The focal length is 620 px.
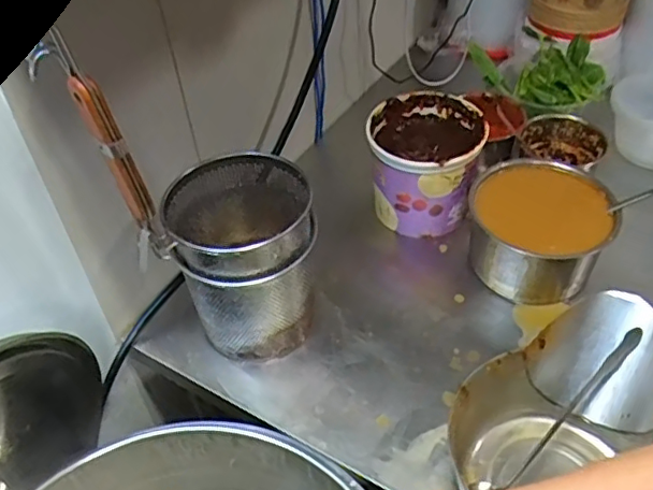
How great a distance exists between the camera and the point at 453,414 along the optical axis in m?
0.581

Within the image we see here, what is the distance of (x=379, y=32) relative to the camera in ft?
3.375

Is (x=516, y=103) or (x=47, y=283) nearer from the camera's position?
(x=47, y=283)

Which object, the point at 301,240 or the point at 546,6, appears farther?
the point at 546,6

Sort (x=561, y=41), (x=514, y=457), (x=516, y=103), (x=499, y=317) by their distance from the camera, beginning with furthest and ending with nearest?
(x=561, y=41) → (x=516, y=103) → (x=499, y=317) → (x=514, y=457)

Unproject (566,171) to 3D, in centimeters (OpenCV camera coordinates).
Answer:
(30.9, -9.5, 79.2)

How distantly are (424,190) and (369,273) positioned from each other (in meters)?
0.149

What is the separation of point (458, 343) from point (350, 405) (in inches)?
6.29

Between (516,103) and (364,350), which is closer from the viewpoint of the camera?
(364,350)

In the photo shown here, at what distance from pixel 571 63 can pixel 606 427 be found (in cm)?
65.6

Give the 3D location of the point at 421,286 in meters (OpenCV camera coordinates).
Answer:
(0.129, 0.056, 0.836)

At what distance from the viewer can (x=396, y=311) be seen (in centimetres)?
80.9

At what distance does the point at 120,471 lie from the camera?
2.132 ft

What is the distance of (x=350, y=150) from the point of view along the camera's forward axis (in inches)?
44.09

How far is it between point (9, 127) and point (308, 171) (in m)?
0.572

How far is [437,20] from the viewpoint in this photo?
1338 mm

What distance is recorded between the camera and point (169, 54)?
0.691 m

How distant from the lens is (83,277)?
0.693m

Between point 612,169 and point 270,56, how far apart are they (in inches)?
22.09

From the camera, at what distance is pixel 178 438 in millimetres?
649

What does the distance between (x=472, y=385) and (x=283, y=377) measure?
22.8 cm

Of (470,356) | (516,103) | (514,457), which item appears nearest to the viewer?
(514,457)

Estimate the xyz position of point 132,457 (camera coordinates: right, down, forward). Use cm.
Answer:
(-20.3, 22.2, 64.4)
